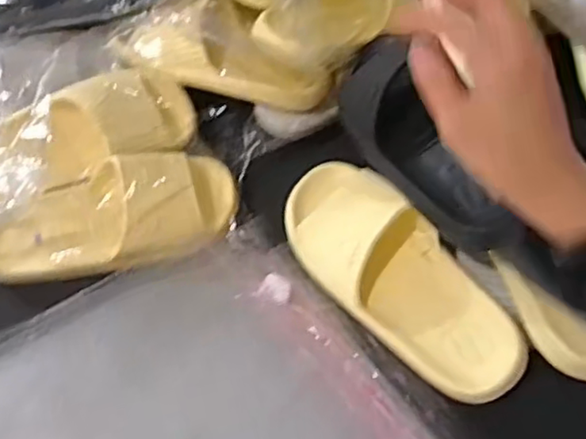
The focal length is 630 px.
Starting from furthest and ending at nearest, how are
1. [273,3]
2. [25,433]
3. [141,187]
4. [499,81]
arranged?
[273,3] → [141,187] → [25,433] → [499,81]

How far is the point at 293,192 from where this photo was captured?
63.2cm

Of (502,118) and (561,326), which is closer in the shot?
(502,118)

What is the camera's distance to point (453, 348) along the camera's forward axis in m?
0.526

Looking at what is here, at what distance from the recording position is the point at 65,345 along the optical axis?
50.0 cm

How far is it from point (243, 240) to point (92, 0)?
308mm

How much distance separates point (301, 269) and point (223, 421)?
162mm

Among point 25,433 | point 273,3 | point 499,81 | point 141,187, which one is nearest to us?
point 499,81

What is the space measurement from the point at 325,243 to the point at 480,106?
0.239 metres

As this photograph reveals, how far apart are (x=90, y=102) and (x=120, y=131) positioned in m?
0.039

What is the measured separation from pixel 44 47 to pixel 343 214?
13.59 inches

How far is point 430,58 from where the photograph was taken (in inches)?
14.49

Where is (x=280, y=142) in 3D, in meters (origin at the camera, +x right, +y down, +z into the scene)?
(-0.014, -0.083, 0.678)

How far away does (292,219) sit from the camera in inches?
24.21

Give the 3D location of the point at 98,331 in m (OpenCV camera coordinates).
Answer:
(-0.158, 0.091, 0.508)

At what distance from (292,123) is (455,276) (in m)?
0.237

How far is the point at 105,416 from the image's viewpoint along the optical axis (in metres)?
0.480

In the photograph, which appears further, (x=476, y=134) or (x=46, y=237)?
(x=46, y=237)

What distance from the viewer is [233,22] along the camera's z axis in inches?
26.95

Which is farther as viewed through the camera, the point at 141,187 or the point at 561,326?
the point at 141,187

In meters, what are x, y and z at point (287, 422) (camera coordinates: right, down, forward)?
(-0.004, 0.159, 0.495)

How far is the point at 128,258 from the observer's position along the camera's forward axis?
0.571 m

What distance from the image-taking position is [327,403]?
50.2cm
